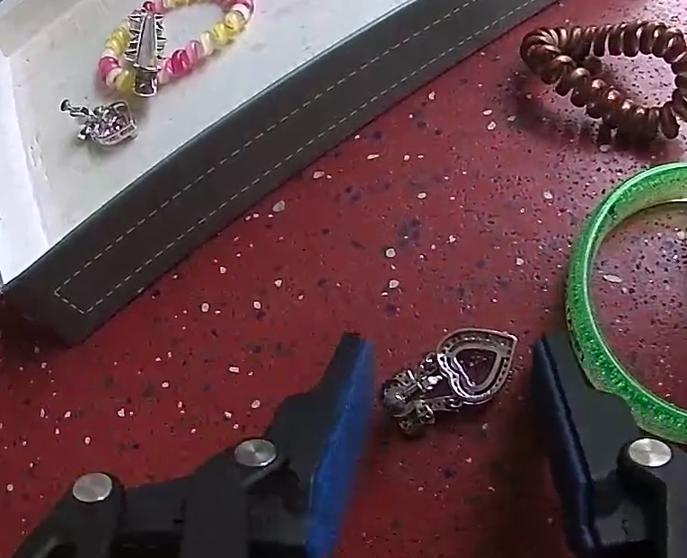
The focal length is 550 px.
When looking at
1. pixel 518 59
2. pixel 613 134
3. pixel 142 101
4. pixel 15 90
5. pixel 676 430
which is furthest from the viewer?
pixel 15 90

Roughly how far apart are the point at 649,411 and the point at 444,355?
0.049 m

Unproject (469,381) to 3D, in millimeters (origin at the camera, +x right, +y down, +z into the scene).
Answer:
(28, 24, 124)

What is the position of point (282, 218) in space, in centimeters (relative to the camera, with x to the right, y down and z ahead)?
(-1.8, -1.7, 16.2)

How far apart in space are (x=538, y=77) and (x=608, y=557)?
14.8cm

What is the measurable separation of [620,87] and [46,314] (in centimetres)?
18.9

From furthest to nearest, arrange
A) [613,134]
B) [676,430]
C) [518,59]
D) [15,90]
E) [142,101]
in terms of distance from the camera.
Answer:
[15,90], [142,101], [518,59], [613,134], [676,430]

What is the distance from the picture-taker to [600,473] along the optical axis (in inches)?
2.83

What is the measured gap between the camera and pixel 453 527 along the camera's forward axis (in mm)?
115

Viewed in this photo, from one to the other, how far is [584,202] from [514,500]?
82 millimetres

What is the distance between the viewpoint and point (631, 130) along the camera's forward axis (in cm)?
14.0

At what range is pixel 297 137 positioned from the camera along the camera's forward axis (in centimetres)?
15.5

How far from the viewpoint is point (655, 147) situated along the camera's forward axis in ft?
0.466

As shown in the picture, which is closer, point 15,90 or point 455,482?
point 455,482

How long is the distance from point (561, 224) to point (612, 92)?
1.71 inches

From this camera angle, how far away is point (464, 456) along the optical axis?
0.122 m

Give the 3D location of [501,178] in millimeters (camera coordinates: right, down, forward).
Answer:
(45, -28, 151)

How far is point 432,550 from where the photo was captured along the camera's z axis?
11.4cm

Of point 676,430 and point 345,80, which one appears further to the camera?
point 345,80

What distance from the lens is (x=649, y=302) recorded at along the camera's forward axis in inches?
4.89

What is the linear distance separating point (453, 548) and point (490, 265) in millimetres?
72

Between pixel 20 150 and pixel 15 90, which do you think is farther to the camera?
pixel 15 90

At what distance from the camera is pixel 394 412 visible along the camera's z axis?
125 millimetres
